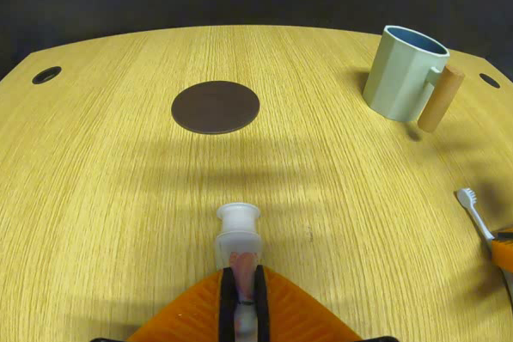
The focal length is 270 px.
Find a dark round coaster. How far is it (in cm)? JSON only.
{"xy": [215, 106], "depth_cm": 30.3}
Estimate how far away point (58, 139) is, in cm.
27.1
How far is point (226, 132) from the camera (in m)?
0.279
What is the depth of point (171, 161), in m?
0.254
